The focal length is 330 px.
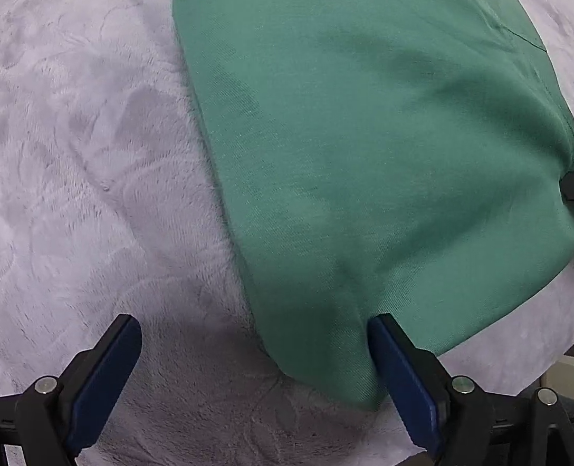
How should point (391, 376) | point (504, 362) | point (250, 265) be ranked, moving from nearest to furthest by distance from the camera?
point (391, 376)
point (250, 265)
point (504, 362)

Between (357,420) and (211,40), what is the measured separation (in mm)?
203

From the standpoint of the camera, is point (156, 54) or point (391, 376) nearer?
point (391, 376)

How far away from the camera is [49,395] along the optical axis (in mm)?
58

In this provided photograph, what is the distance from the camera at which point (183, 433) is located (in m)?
0.128

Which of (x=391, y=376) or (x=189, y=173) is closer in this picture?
(x=391, y=376)

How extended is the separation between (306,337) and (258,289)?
28 millimetres

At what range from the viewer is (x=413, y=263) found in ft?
0.444

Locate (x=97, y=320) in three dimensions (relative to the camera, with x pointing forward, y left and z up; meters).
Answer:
(0.124, 0.084, -0.040)

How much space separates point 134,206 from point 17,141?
0.083 m

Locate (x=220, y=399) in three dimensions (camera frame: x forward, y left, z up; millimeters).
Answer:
(134, 29, -77)

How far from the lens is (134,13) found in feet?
0.476

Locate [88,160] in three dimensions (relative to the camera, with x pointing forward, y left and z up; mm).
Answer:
(132, 94, 35)

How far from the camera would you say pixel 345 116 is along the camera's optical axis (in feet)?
0.422

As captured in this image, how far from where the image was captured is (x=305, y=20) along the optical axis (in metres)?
0.123

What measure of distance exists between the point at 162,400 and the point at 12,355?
83 mm

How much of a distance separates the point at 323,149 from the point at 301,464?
0.157m

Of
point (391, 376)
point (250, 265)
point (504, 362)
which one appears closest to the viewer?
point (391, 376)

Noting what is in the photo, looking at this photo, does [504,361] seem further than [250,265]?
Yes

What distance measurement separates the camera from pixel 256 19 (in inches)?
4.88

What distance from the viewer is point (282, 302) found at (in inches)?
4.97

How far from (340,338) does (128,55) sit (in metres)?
0.174

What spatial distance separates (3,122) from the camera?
0.121 m
